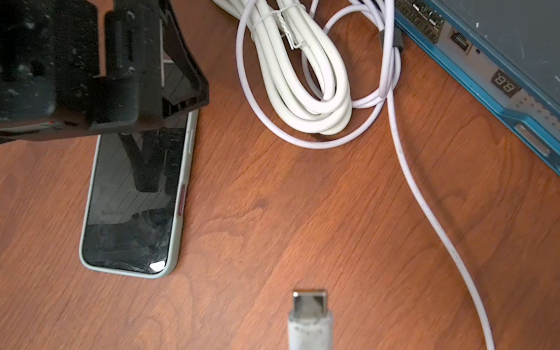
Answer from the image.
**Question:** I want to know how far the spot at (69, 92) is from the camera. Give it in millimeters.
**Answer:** From where the picture was taken, the spot at (69, 92) is about 135 millimetres away.

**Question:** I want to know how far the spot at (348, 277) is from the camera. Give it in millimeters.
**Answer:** From where the picture was taken, the spot at (348, 277) is about 214 millimetres away.

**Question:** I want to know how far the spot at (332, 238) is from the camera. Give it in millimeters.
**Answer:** From where the picture was taken, the spot at (332, 238) is about 222 millimetres away.

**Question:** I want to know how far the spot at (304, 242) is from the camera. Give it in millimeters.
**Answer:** From where the picture was taken, the spot at (304, 242) is about 226 millimetres away.

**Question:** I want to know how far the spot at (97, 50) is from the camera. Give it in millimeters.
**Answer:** From where the picture was taken, the spot at (97, 50) is about 148 millimetres away.

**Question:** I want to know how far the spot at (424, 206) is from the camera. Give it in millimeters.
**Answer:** From where the picture was taken, the spot at (424, 206) is about 205 millimetres away.

